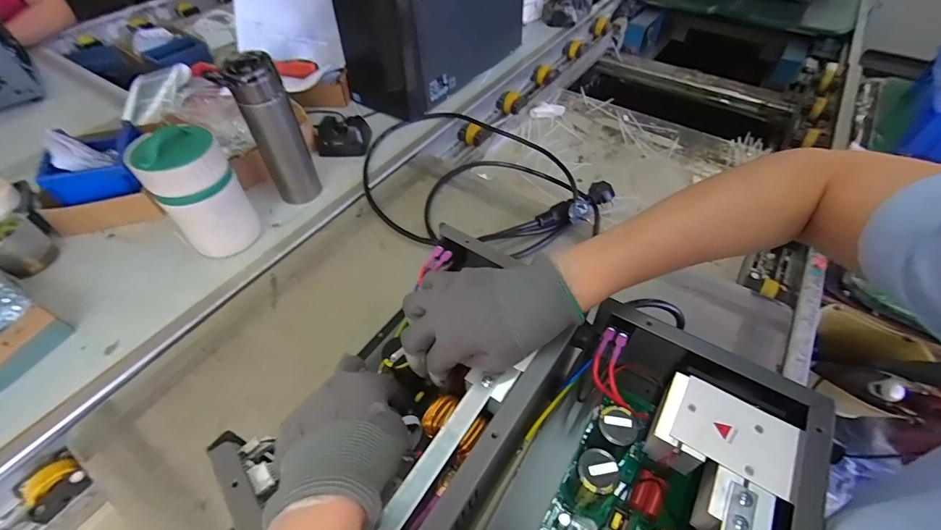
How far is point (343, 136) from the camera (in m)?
0.701
